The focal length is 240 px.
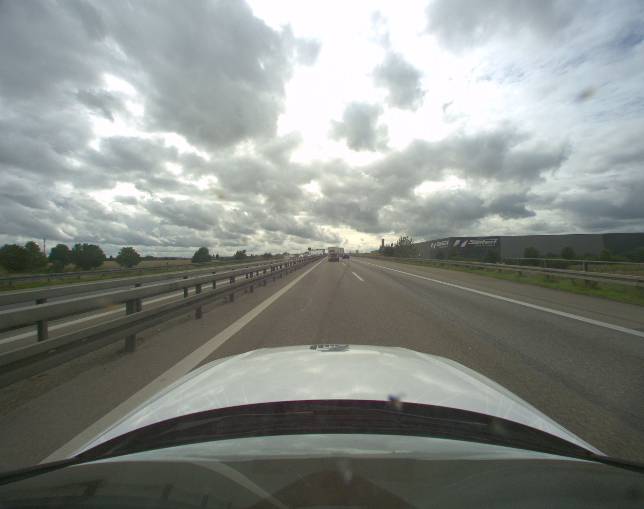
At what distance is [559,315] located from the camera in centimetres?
567

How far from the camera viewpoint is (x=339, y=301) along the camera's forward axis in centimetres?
761

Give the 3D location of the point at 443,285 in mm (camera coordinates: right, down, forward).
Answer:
(5017, 1383, 10295)

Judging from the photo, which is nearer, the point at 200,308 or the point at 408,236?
the point at 200,308

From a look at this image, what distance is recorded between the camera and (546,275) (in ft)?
37.2

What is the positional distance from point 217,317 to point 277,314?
1.44 m

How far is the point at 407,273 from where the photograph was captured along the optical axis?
57.2ft

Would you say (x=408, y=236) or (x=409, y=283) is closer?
(x=409, y=283)

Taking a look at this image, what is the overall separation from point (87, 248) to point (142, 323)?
10116 cm

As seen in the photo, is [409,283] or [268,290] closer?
[268,290]

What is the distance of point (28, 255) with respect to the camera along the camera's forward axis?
253 ft

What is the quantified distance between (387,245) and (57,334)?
64617mm

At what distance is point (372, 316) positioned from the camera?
5771mm

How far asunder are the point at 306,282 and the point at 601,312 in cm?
1023

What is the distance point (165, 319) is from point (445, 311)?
19.9ft

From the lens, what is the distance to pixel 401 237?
60.9 m

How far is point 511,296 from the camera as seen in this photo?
8.14 m

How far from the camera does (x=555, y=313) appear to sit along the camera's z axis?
226 inches

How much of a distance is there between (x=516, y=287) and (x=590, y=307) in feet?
11.8

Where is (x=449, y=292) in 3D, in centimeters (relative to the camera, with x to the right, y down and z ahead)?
(453, 145, 888)

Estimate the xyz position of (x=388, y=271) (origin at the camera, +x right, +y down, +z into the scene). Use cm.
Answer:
(511, 146, 1991)

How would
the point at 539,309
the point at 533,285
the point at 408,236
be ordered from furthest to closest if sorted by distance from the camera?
the point at 408,236
the point at 533,285
the point at 539,309

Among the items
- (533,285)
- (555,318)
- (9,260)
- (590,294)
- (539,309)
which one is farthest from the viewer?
(9,260)
